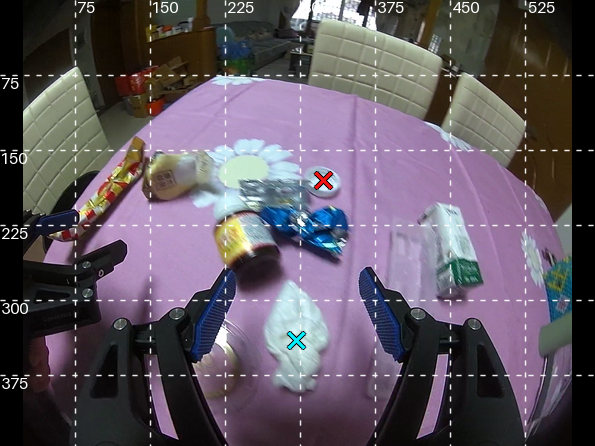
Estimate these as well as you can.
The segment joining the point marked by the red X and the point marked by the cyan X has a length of 17.6 centimetres.
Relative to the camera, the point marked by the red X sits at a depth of 24.4 centimetres.
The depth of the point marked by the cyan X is 12.6 centimetres.
